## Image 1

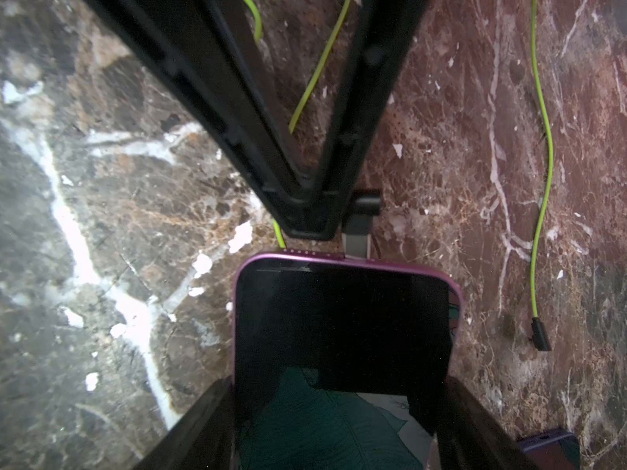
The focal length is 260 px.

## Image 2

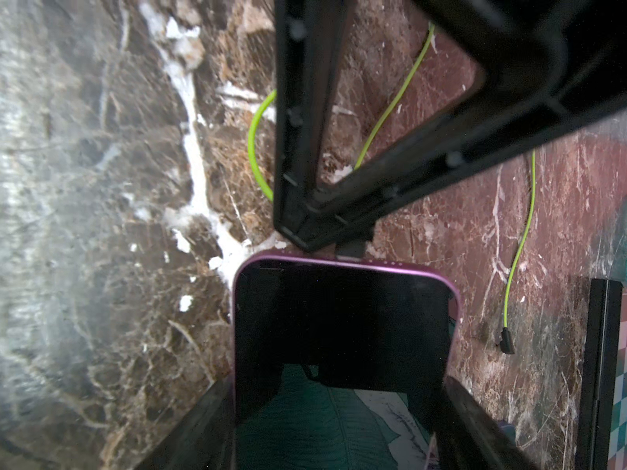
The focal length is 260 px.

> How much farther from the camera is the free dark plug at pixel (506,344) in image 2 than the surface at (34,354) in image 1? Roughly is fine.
0.10 metres
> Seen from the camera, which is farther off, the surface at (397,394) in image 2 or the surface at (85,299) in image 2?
the surface at (85,299) in image 2
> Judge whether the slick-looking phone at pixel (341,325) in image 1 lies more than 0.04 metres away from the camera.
yep
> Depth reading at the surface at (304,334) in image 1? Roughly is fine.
0.08 metres
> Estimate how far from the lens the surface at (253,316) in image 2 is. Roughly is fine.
0.08 metres
